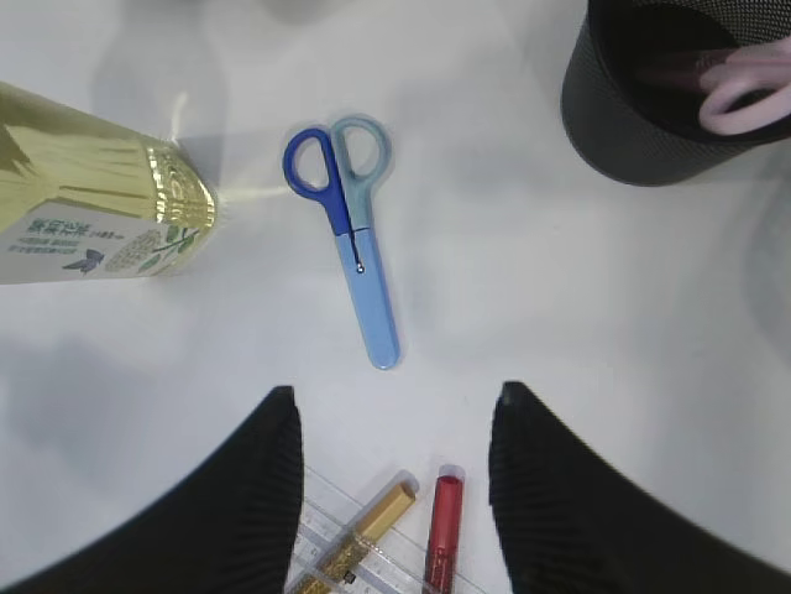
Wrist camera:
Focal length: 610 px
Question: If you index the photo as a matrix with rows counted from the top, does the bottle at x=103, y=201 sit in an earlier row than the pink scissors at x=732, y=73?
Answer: no

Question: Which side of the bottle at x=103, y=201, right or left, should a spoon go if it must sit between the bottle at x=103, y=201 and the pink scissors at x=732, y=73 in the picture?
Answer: right

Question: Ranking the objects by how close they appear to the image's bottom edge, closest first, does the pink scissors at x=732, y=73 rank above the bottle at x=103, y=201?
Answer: no

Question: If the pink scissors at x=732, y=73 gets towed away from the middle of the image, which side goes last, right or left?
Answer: left

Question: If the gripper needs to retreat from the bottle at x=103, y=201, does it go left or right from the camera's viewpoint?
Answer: right

